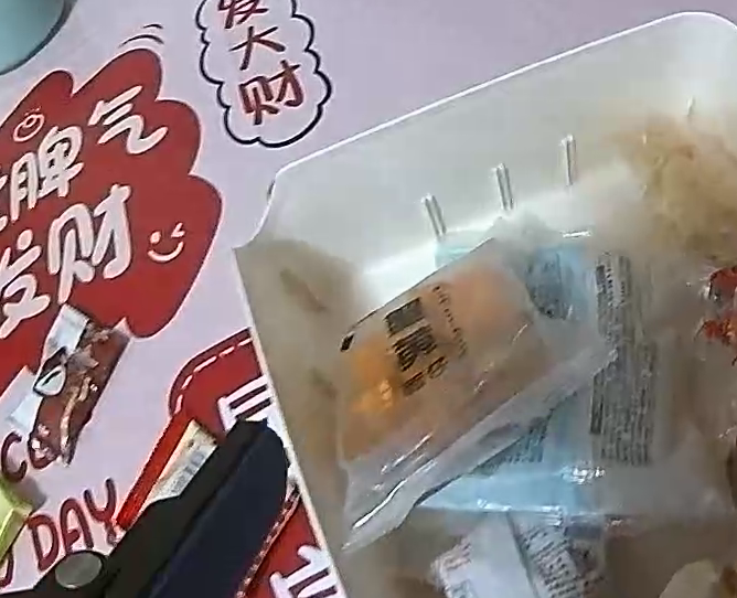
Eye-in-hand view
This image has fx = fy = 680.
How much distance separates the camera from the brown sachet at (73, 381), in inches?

approximately 14.4in

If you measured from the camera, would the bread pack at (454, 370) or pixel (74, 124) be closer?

the bread pack at (454, 370)

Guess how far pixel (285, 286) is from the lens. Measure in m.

approximately 0.311m

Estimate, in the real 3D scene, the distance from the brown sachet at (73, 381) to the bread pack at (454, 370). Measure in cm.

approximately 24.6cm

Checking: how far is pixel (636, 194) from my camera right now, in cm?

approximately 33.1cm

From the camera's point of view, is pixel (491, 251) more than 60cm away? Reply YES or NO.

NO

